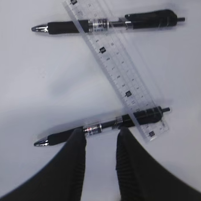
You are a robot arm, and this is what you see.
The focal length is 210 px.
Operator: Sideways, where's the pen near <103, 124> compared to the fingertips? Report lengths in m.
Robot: right 0.005
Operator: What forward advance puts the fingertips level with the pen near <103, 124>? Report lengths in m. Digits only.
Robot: 0.090
